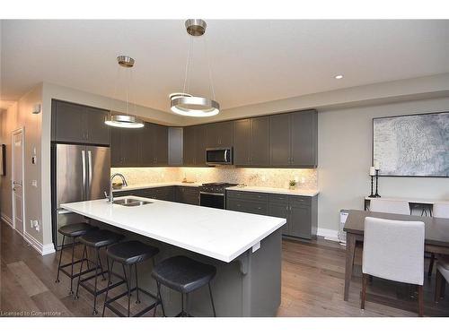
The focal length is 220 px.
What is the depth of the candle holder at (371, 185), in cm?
366.6
